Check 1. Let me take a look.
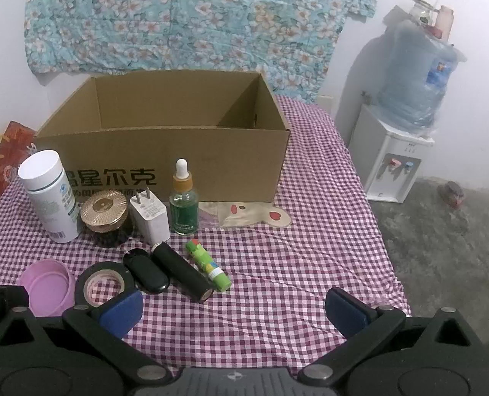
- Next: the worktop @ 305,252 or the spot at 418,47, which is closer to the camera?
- The worktop @ 305,252.
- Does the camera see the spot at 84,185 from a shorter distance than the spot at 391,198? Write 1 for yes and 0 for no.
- 1
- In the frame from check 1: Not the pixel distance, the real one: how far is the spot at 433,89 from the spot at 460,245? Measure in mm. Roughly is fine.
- 735 millimeters.
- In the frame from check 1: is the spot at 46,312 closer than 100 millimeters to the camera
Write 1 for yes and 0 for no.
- 0
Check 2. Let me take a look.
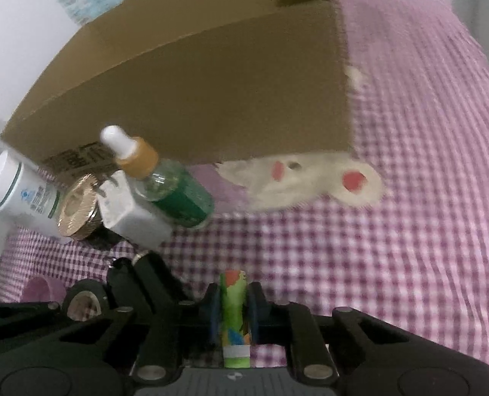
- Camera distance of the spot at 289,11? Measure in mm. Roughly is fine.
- 104 millimeters.
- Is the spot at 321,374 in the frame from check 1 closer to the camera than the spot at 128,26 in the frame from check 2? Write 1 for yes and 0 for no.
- 1
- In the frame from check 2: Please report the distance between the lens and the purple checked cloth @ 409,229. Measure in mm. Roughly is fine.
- 149 millimeters.
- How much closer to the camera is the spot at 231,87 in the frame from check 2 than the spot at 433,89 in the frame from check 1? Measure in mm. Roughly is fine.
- 643 millimeters.
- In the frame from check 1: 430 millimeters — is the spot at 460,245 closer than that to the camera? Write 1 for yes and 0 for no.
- 0
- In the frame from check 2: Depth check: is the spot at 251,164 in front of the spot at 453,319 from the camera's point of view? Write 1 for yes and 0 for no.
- 0
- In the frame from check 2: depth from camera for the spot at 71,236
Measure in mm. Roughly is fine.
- 194 millimeters.
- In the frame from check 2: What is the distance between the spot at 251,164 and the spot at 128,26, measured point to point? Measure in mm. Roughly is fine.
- 282 millimeters.
